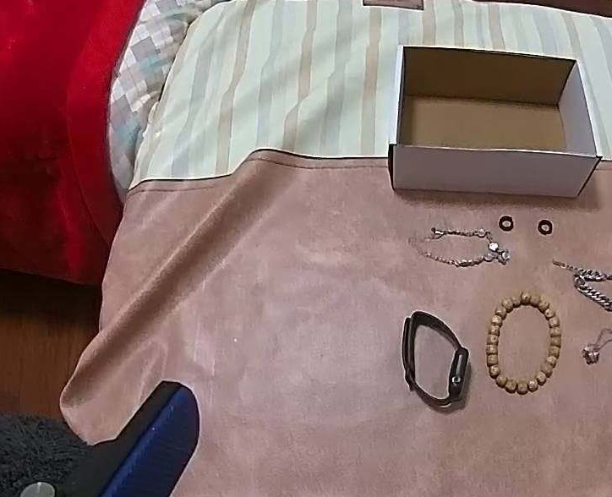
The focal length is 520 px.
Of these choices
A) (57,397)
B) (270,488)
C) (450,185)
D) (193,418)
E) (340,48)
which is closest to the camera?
(193,418)

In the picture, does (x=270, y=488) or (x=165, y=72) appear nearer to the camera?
(x=270, y=488)

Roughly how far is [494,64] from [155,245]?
365mm

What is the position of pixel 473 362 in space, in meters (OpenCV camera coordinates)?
(0.132, 0.092, 0.392)

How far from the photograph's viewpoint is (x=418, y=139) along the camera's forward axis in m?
0.486

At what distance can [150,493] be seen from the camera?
92 mm

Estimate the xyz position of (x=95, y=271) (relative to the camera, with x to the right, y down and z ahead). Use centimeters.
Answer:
(-30.7, 3.4, 71.1)

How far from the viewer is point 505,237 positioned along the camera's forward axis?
0.433 meters

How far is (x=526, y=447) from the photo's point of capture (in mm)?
356

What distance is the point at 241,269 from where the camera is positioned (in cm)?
45.6

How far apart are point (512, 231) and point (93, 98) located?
1.487ft

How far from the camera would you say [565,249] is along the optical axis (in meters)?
0.418

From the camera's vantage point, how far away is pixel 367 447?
37.8 centimetres

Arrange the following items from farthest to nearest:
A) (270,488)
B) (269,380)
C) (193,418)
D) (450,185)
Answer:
(450,185), (269,380), (270,488), (193,418)

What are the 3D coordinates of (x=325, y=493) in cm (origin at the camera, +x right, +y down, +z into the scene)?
(0.8, 18.7, 36.8)

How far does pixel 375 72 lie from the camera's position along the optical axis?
1.714ft

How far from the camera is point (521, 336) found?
0.394 meters

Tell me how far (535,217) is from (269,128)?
271 millimetres

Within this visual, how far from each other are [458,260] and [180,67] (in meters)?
0.384

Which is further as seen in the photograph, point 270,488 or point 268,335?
point 268,335

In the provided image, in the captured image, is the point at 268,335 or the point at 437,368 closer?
the point at 437,368

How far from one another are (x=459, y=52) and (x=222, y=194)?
25.6cm

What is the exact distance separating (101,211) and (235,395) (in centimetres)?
30.5
